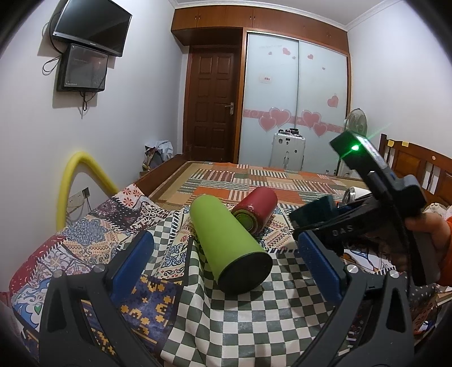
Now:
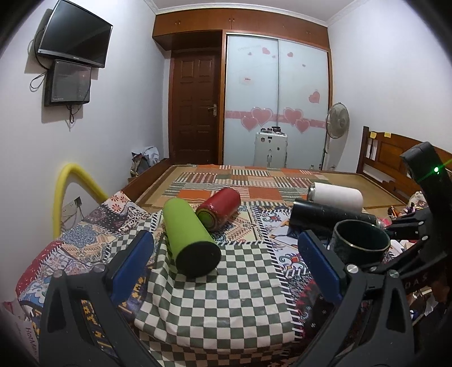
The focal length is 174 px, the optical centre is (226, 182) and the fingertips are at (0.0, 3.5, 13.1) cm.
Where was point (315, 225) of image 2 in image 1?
[362, 234]
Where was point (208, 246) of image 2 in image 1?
[262, 257]
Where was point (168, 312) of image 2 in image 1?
[208, 342]
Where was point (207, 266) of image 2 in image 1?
[254, 281]
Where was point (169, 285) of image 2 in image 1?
[205, 306]
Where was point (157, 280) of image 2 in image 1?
[192, 301]
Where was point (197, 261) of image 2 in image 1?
[245, 276]
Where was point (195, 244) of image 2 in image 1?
[249, 256]
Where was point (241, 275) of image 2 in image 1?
[290, 289]
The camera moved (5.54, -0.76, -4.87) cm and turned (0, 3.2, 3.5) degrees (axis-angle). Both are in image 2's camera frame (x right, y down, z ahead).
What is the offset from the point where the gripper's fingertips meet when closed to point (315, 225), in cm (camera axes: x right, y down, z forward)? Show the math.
Match in image 1: (362, 234)
Lens distortion: too large to triangulate
Depth by eye ≈ 29.4 cm
Right of the camera ≈ 16.9 cm
Down from the camera ≈ 8.2 cm
Offset = (right, down, depth) - fingertips = (16.9, 8.2, 29.4) - (0.0, 3.5, 13.1) = (16.9, 4.7, 16.3) cm
Between the fingers? no
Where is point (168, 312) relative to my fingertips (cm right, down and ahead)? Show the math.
Match in image 1: (208, 342)
Lens distortion: too large to triangulate
Depth by eye ≈ 15.1 cm
Right of the camera ≈ -6.8 cm
Down from the camera ≈ 15.1 cm
Offset = (right, down, depth) - fingertips = (-6.8, 15.1, 15.1) - (0.0, 3.5, 13.1) = (-6.8, 11.6, 2.0) cm
Between the fingers? no
